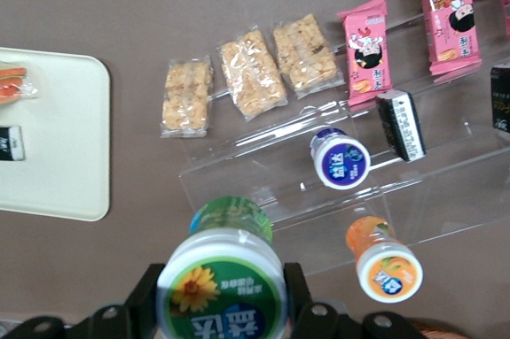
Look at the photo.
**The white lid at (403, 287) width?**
5.5 cm.

